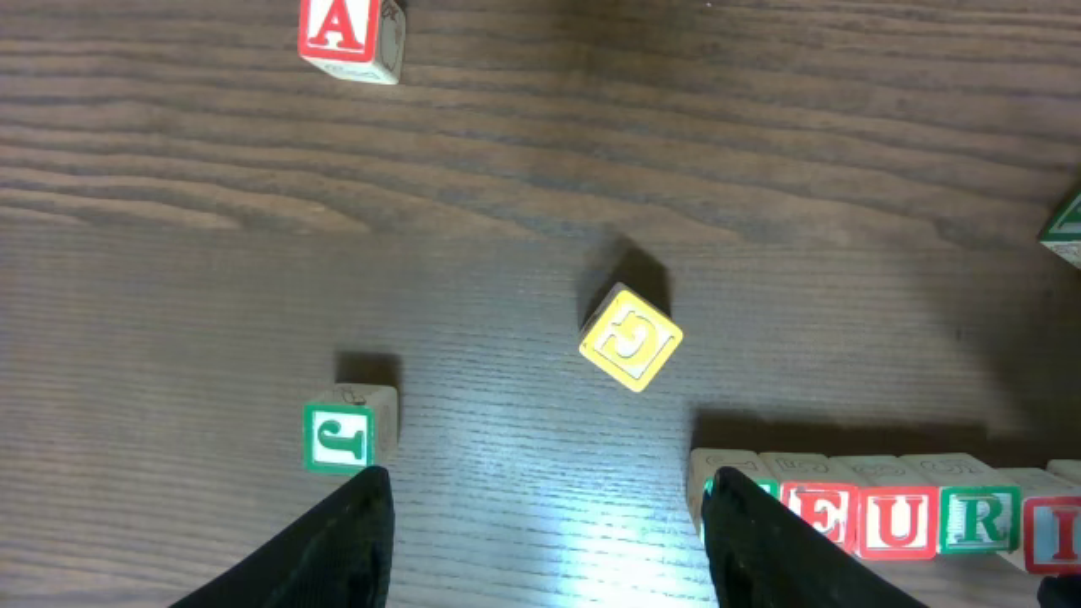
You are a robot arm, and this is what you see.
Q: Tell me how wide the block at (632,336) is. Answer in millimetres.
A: 33mm
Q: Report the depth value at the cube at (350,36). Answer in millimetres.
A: 203mm
